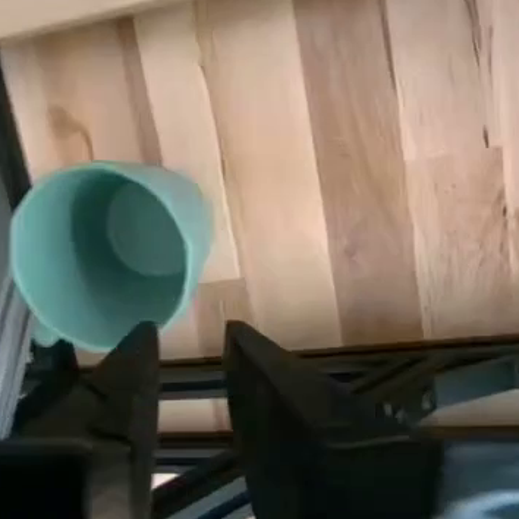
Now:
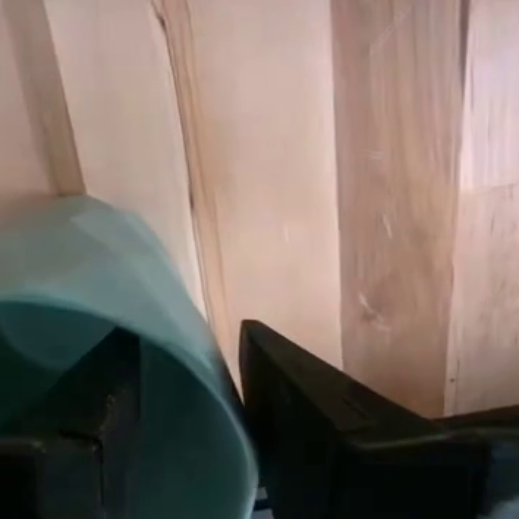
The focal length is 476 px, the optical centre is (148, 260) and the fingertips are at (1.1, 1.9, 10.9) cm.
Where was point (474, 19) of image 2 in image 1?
[395, 49]
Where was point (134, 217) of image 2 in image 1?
[188, 181]
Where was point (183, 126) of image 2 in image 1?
[217, 128]
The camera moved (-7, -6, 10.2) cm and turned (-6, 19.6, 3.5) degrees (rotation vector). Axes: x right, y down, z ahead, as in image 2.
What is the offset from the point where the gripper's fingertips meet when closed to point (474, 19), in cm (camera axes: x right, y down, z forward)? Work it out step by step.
Same point in image 1: (395, 49)
Lens distortion: small
Without the rotation = (395, 49) rotated by (6, -19.6, -3.5) degrees = (207, 3)
Parallax in x = 207 - 474 = -267 px
Pixels from centre = 207 - 148 = 59 px
Depth = (focal length * move right - pixels from centre * move ahead) / parallax = (476 * (-7) - 59 * 10.2) / (-267) = (-3332 - 601.8) / (-267) = -3933.8 / (-267) = 14.7 cm
Right of the camera = (x - centre x) * depth / focal length = (474 - 148) * 14.7 / 476 = 10.1 cm
Down from the camera = (y - centre y) * depth / focal length = (19 - 260) * 14.7 / 476 = -7.4 cm
From the fingertips = (right, down, depth) - fingertips = (10.1, -7.4, 14.7) - (1.1, 1.9, 10.9) = (9.0, -9.3, 3.8) cm
Would the fingertips close on that exact spot? no
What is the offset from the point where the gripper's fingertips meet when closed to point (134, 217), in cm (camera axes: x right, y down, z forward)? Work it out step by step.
Same point in image 1: (188, 181)
Lens distortion: small
Without the rotation = (188, 181) rotated by (6, -19.6, -3.5) degrees = (14, 127)
Parallax in x = 14 - 134 = -120 px
Pixels from centre = 14 - 148 = -134 px
Depth = (focal length * move right - pixels from centre * move ahead) / parallax = (476 * (-7) - (-134) * 10.2) / (-120) = (-3332 - (-1366.8)) / (-120) = -1965.2 / (-120) = 16.4 cm
Right of the camera = (x - centre x) * depth / focal length = (134 - 148) * 16.4 / 476 = -0.5 cm
Down from the camera = (y - centre y) * depth / focal length = (217 - 260) * 16.4 / 476 = -1.5 cm
From the fingertips = (right, down, depth) - fingertips = (-0.5, -1.5, 16.4) - (1.1, 1.9, 10.9) = (-1.6, -3.4, 5.5) cm
Would the fingertips close on that exact spot? no
